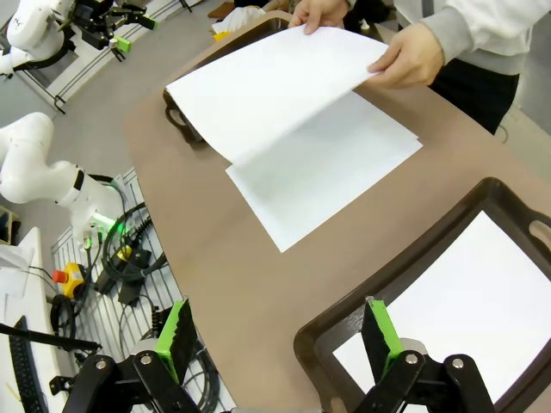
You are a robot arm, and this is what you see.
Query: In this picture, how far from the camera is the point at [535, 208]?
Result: approx. 36.3 cm
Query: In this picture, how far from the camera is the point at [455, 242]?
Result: approx. 39.1 cm
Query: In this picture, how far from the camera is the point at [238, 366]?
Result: approx. 42.3 cm
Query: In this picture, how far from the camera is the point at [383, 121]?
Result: approx. 52.1 cm
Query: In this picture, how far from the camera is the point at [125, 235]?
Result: approx. 79.2 cm
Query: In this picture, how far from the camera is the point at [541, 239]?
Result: approx. 33.9 cm
